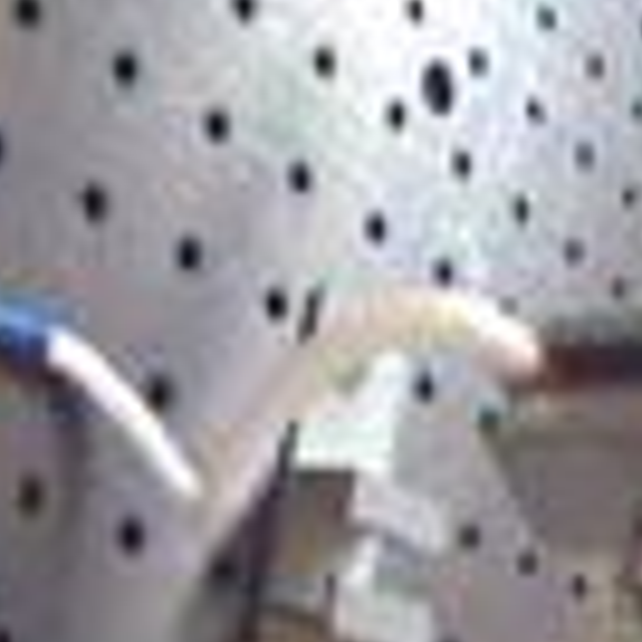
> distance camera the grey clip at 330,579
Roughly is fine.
21 centimeters
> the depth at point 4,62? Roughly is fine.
20 centimeters
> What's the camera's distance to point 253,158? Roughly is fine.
24 centimeters
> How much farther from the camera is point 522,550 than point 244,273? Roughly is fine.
5 centimeters
